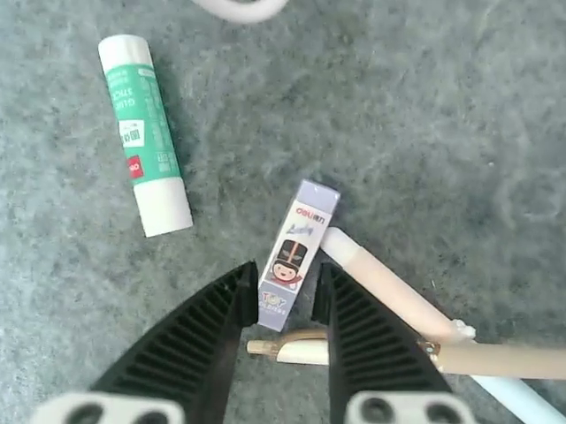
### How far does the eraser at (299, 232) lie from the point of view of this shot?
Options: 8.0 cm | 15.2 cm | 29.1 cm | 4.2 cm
15.2 cm

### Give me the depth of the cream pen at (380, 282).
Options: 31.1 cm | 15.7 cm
15.7 cm

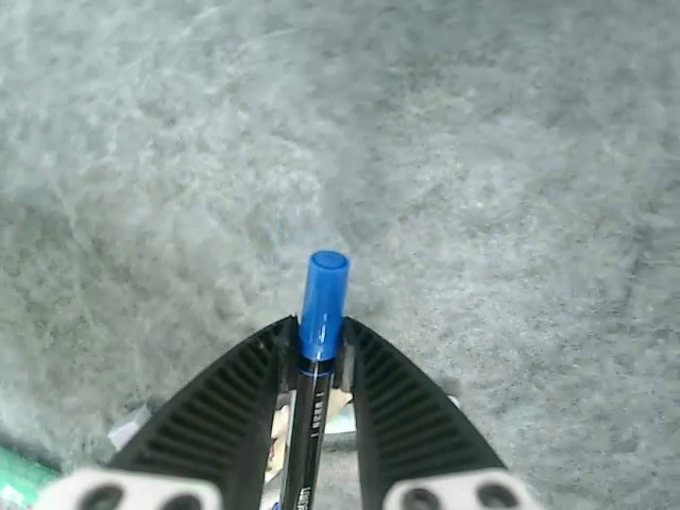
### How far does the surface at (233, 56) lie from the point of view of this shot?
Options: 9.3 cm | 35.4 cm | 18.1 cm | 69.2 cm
18.1 cm

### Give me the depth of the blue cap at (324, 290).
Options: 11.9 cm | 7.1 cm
11.9 cm

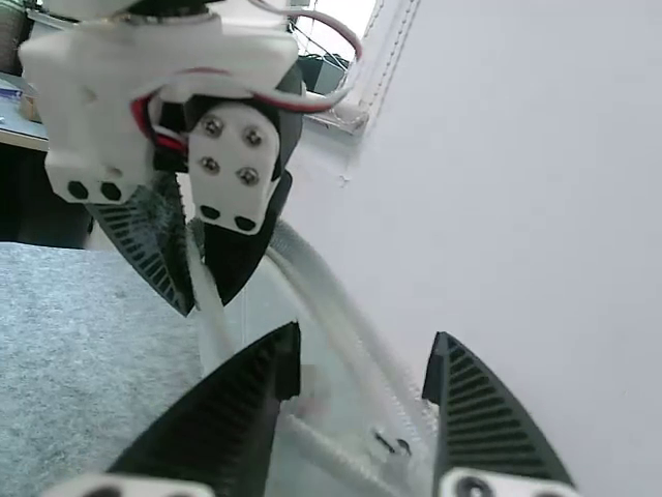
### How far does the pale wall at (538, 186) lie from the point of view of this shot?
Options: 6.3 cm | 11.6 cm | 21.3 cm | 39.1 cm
39.1 cm

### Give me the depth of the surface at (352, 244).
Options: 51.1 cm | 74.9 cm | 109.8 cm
51.1 cm

